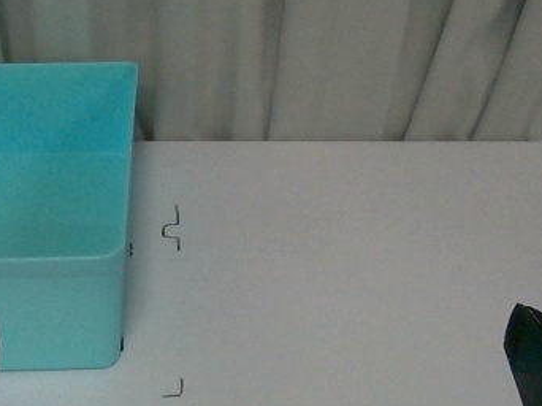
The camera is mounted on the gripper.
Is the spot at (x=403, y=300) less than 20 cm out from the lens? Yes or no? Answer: no
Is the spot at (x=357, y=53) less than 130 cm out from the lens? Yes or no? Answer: yes
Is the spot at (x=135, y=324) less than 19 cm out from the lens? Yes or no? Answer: no
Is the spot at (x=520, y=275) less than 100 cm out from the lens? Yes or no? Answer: yes
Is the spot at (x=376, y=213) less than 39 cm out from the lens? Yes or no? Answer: no
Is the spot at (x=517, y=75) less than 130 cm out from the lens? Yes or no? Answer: yes
